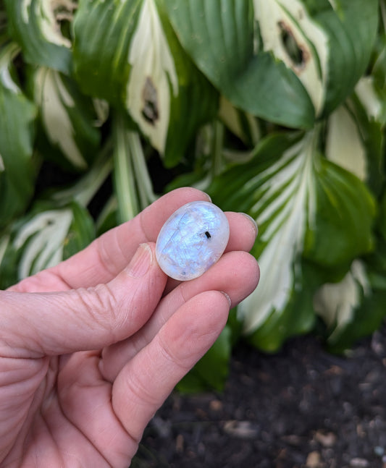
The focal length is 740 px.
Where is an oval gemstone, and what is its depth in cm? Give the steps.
Location: (192, 240)
Edge pixels: (166, 274), (217, 207)
Apparent size = √((217 − 166)² + (274 − 207)²) = 84 px
True size ≈ 2.4 cm
Depth = focal length × true size ÷ apparent size = 740 × 2.4 ÷ 84 = 21.1 cm
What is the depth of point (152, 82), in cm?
27.0
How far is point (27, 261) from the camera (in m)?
0.29
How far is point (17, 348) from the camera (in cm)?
20.5
